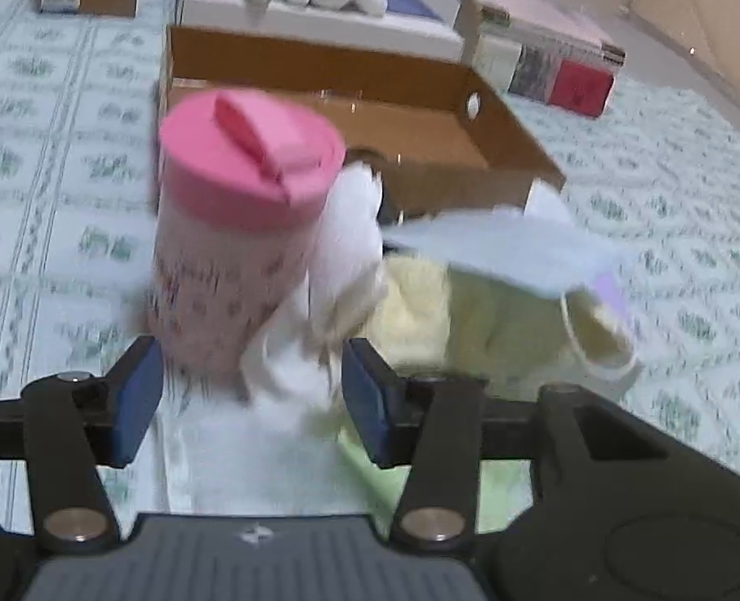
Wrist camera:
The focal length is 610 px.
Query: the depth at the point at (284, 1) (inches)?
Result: 25.9
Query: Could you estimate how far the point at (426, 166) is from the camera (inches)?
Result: 17.8
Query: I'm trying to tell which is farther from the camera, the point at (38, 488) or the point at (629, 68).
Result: point at (629, 68)
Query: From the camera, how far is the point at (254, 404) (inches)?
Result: 12.5
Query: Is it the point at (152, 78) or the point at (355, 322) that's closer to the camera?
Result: point at (355, 322)
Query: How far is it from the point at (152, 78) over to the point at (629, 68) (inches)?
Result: 40.9
